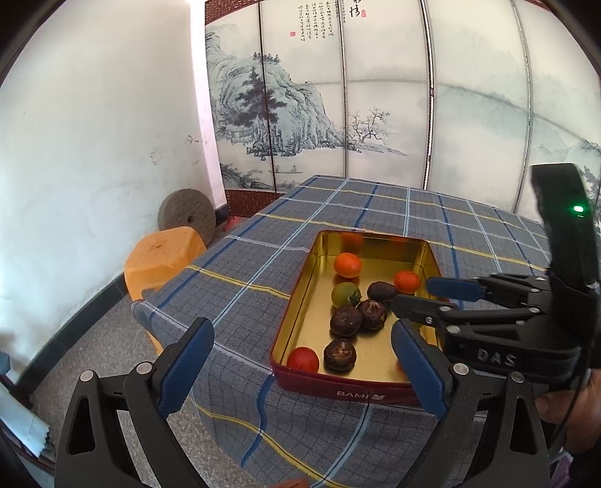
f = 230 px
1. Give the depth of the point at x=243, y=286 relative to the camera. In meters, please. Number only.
0.338
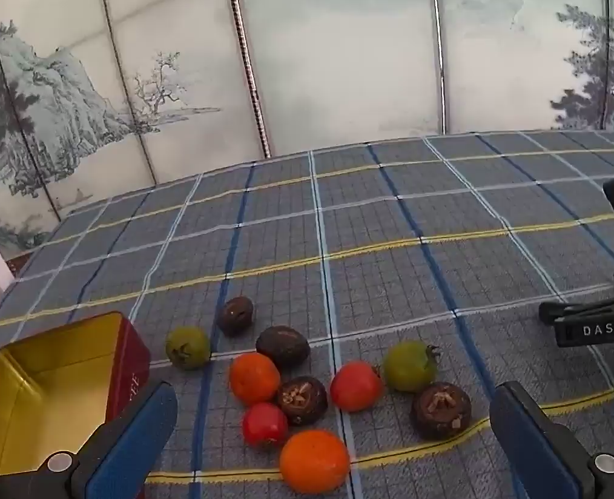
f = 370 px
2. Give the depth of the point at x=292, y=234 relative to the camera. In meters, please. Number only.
0.436
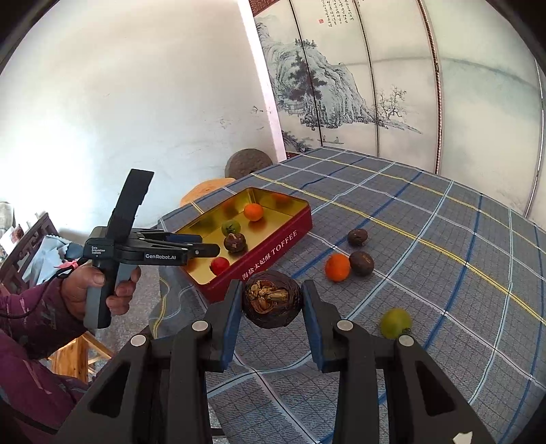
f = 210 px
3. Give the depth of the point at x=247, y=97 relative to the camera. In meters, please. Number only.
1.583
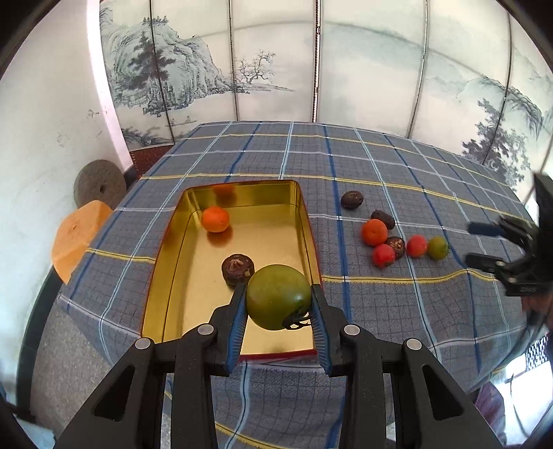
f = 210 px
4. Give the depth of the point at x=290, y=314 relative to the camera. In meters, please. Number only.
0.103
